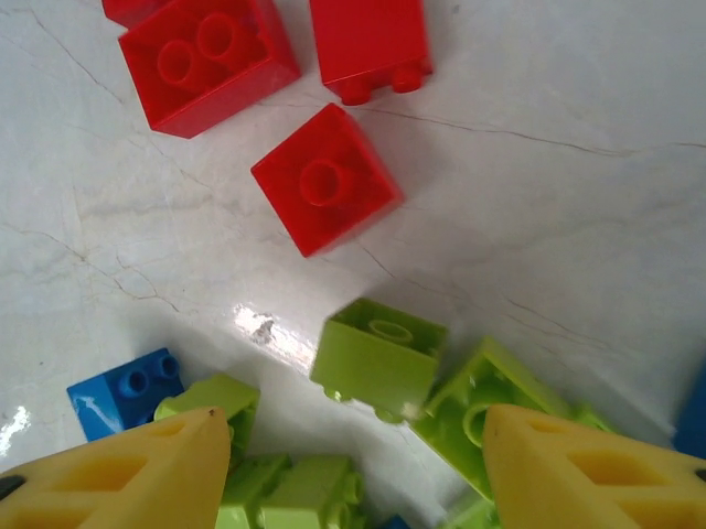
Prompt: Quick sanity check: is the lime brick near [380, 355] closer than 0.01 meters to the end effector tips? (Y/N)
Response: N

